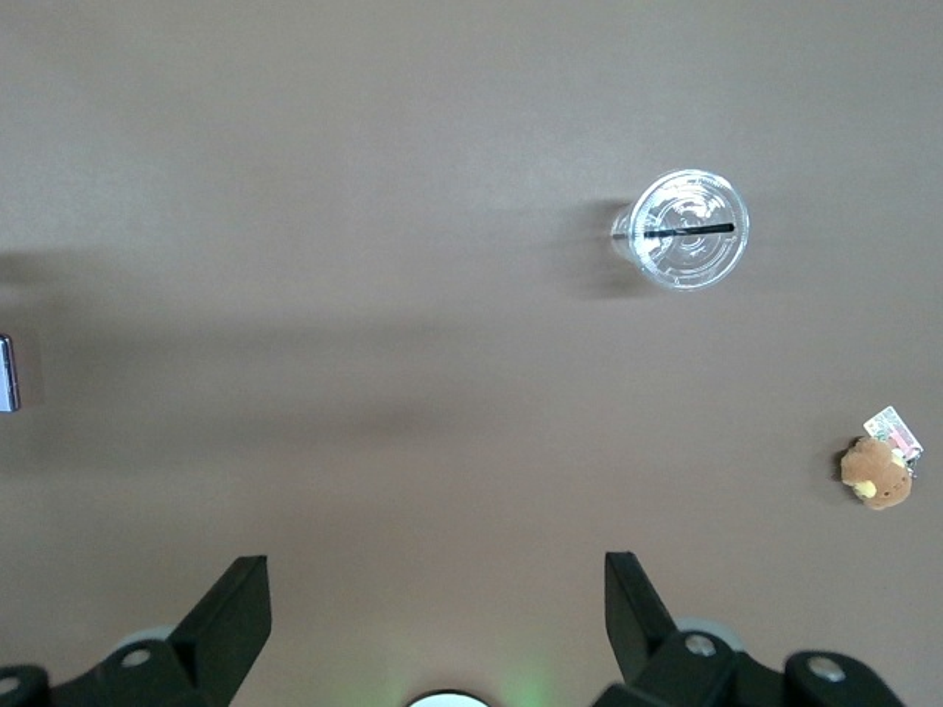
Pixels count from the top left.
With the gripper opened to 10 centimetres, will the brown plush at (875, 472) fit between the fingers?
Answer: Yes.
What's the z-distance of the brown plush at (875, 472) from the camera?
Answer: 24.7 inches.
